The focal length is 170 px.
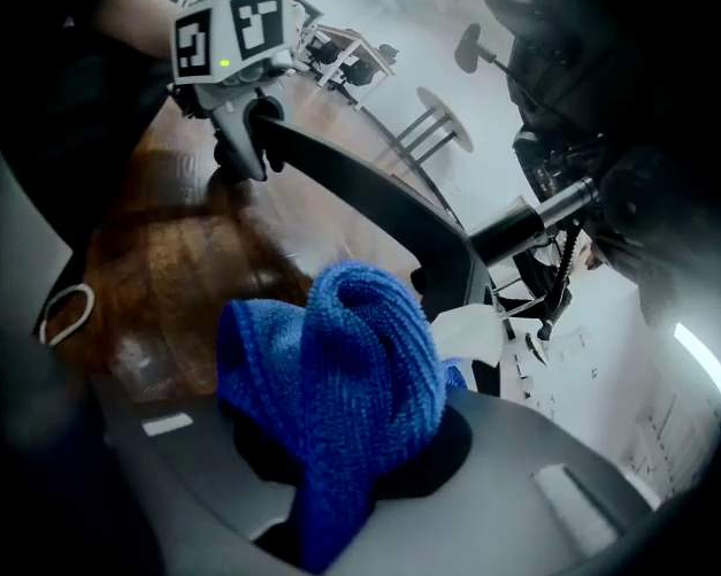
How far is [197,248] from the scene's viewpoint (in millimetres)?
135

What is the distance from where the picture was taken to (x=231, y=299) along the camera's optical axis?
14.6 cm

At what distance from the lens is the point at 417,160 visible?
203.4 centimetres

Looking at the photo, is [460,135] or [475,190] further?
[475,190]

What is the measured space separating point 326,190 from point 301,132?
0.212m

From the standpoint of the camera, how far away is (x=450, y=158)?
187.4 centimetres

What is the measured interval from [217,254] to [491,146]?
9.546 ft

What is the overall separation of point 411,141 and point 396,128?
34.2 centimetres

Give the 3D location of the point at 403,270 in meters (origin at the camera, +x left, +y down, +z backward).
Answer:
(-0.103, -0.042, -0.414)

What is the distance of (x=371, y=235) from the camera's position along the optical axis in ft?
1.269

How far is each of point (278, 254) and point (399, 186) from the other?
0.529 feet

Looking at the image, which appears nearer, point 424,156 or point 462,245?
point 462,245

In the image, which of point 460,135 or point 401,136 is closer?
point 460,135

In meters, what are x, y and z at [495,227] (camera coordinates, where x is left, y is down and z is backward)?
(-0.171, -0.077, -0.184)

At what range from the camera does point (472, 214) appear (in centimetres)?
207.1

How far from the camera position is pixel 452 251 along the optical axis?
186mm

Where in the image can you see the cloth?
(336, 363)

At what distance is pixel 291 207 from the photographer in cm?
25.2
